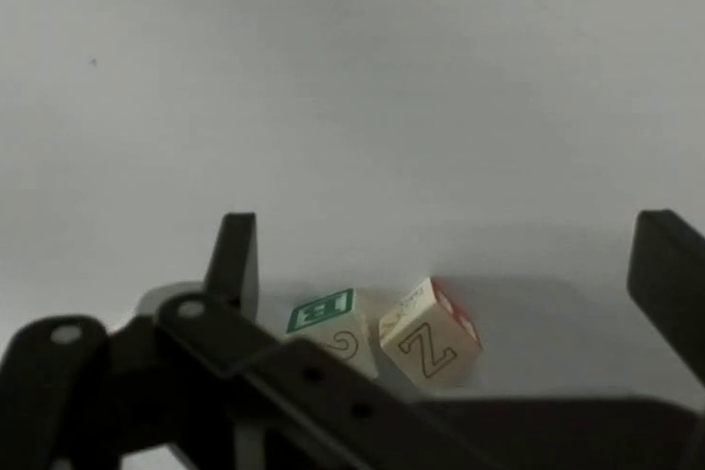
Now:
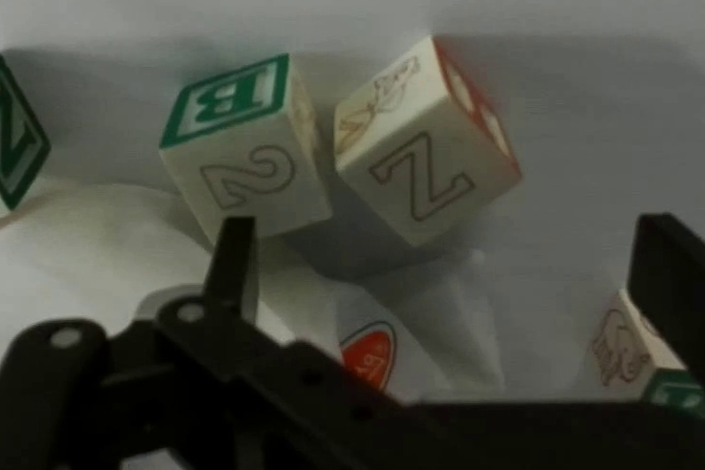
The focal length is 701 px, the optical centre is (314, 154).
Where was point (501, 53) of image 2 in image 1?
[469, 286]
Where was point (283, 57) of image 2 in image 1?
[349, 289]
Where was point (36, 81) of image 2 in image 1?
hidden
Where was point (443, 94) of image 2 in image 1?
[434, 301]
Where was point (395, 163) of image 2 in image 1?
[411, 341]
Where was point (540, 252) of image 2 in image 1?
hidden
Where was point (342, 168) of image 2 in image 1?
[383, 345]
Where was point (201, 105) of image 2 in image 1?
[306, 314]
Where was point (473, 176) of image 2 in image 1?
[455, 349]
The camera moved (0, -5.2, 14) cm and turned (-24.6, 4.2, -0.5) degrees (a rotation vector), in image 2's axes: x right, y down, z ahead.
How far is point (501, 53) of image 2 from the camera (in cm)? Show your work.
In image 1: (469, 286)
Lens distortion: small
With the camera's turn undone = (469, 286) rotated by (24.6, -4.2, 0.5) degrees = (417, -19)
Disparity in x = 417 - 501 = -84 px
Pixels from centre = 417 - 314 = 103 px
Depth = (focal length * move right - pixels from centre * move ahead) / disparity = (701 * 0 - 103 * 14) / (-84) = (0 - 1442) / (-84) = -1442 / (-84) = 17.2 cm
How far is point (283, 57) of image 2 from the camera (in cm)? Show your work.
In image 1: (349, 289)
Lens distortion: small
With the camera's turn undone = (349, 289) rotated by (24.6, -4.2, 0.5) degrees = (297, -17)
Disparity in y = -17 - 57 = -74 px
Pixels from centre = -17 - 154 = -171 px
Depth = (focal length * move down - pixels from centre * move ahead) / disparity = (701 * (-5.2) - (-171) * 14) / (-74) = (-3645.2 - (-2394)) / (-74) = -1251.2 / (-74) = 16.9 cm
